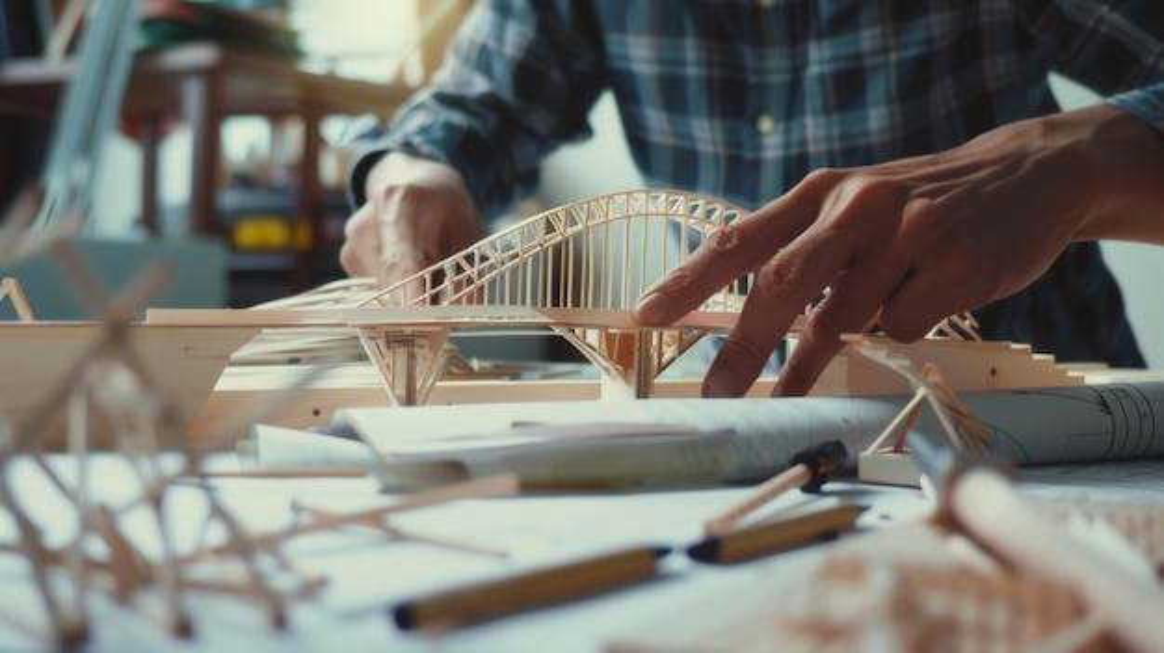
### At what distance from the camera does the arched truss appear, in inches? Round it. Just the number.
43

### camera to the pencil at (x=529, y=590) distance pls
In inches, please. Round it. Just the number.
27

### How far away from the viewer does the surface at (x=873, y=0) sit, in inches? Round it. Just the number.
61

